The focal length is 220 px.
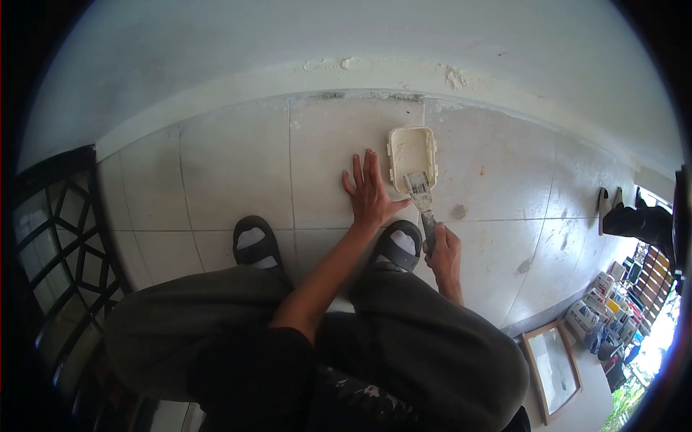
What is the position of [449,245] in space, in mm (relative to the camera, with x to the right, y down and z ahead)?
(172, 43, 364)

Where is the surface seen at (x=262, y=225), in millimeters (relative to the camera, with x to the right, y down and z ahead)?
(-206, 11, 486)

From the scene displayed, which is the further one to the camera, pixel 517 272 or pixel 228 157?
pixel 517 272

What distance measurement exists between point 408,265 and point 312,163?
1.053ft

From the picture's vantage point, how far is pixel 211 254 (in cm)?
52.2

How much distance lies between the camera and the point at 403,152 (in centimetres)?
45.5

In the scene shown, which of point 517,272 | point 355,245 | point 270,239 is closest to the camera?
point 355,245

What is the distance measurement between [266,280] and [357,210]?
0.235 metres

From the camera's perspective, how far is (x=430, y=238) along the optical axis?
1.317 feet

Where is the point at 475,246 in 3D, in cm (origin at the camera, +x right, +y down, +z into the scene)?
(39.5, 8.2, 62.4)

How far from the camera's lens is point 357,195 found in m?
0.462

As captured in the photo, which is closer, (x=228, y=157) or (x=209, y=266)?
(x=228, y=157)

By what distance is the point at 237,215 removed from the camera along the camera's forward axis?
494mm

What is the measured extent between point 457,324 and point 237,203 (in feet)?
1.662

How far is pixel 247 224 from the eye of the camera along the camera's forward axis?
0.475 metres

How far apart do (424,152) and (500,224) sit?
39.5 cm

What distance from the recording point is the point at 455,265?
350mm

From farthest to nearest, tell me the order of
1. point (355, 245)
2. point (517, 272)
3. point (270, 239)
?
point (517, 272), point (270, 239), point (355, 245)

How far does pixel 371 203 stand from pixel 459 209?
286 millimetres

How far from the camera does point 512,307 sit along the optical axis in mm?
785

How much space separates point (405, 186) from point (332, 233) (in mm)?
202

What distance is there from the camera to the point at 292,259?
539 mm
